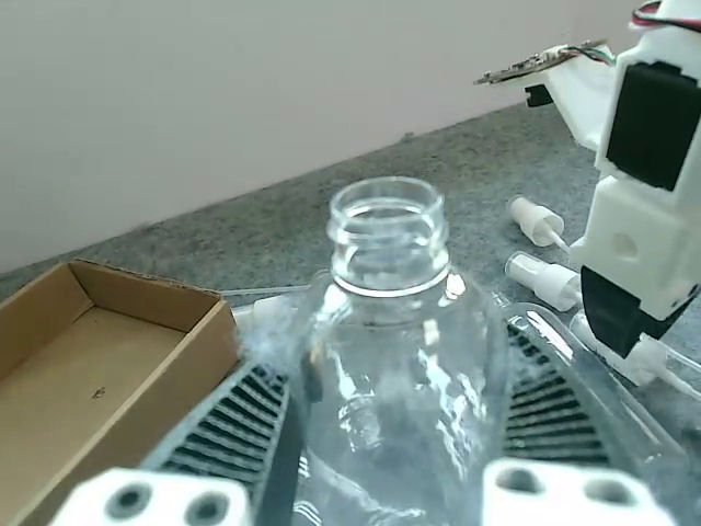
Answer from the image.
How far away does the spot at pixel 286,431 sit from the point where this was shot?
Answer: ~10.2 cm.
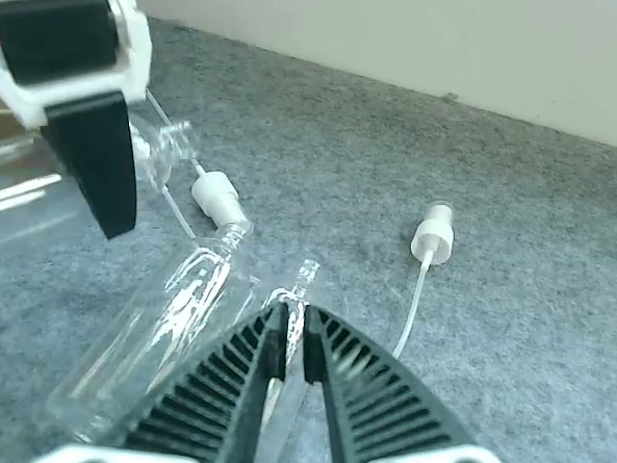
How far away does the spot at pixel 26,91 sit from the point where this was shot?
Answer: ~13.8 cm.
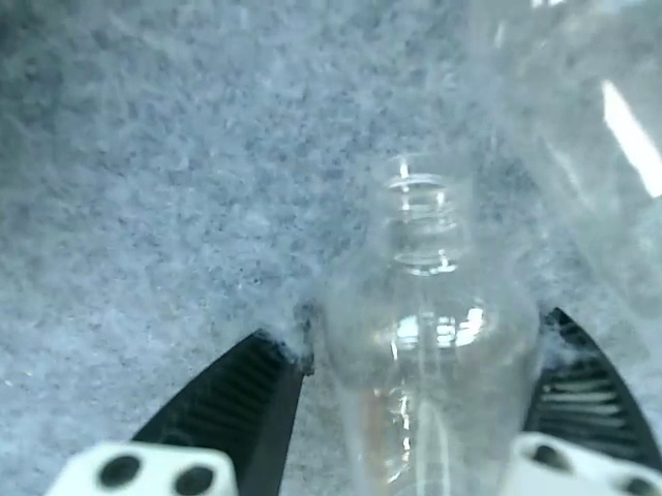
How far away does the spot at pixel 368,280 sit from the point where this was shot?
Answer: ~10.7 cm.
